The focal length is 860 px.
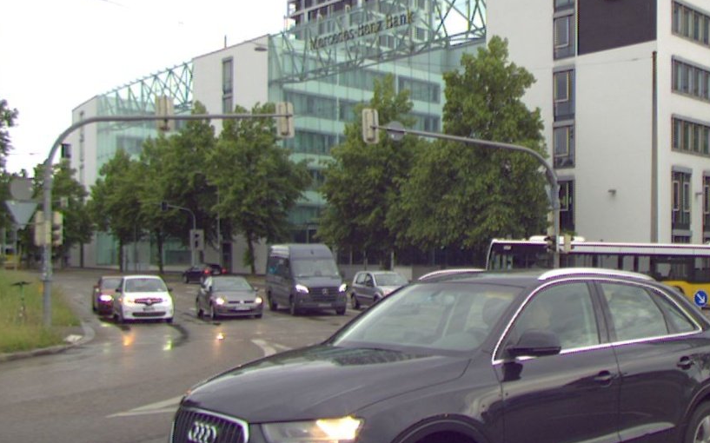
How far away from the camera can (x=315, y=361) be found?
4.92 metres

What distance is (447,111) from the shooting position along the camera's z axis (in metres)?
50.7

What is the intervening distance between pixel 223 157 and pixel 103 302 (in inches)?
1466

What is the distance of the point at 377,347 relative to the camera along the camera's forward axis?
195 inches

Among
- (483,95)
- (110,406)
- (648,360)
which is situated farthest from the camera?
(483,95)

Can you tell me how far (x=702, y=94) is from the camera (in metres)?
53.9

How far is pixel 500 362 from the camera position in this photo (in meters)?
4.66

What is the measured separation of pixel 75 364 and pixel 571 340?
507 inches

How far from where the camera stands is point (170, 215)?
7489cm

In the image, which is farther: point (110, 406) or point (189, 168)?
point (189, 168)

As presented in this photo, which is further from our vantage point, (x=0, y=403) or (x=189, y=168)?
(x=189, y=168)

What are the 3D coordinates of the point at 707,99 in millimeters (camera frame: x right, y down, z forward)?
(22761, -7560, 54296)

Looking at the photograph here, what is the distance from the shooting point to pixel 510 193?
46.5 m

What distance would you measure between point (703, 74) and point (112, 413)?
54.0m

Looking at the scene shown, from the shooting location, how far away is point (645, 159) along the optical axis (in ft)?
166

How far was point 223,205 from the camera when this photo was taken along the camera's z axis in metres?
67.2

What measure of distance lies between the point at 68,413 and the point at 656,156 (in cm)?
4551

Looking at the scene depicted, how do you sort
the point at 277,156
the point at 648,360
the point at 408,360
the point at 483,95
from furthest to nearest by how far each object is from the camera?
the point at 277,156, the point at 483,95, the point at 648,360, the point at 408,360

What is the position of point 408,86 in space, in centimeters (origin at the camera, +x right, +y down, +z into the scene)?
(374, -868, 5814)

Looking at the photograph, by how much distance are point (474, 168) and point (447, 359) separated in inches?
1749

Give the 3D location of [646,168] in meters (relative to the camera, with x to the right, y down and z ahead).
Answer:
(17.47, -3.08, 50.70)

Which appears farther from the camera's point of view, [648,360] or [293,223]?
[293,223]

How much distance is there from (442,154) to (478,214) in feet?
12.2
